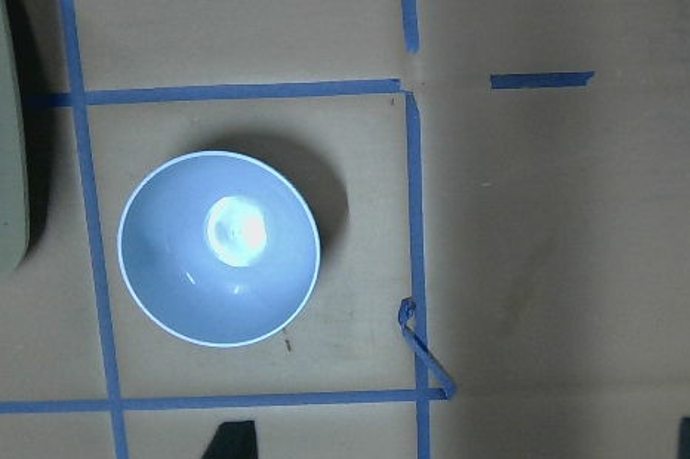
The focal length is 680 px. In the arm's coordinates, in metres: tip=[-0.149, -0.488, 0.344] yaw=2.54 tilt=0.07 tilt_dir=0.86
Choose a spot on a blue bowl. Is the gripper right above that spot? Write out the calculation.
Blue bowl: pixel (218, 236)
Spot straight below the gripper: (439, 173)
Error right in the image ≈ -0.165 m
Error up in the image ≈ -0.046 m
Image right, in the arm's axes = (cos(yaw), sin(yaw)) = (cos(2.54), sin(2.54)) = (-0.824, 0.566)
Image up, in the arm's axes = (-sin(yaw), cos(yaw)) = (-0.566, -0.824)
Move = error right · image right + error up · image up = -0.165 · (-0.824, 0.566) + (-0.046) · (-0.566, -0.824) = (0.162, -0.055) m
Goal = tip + move = (-0.149, -0.488) + (0.162, -0.055) = (0.013, -0.543) m
Length of the move = √(0.162² + (-0.055)²) = 0.171 m
Lined up (within 0.02 m)? 0.171 ≥ 0.02, so no
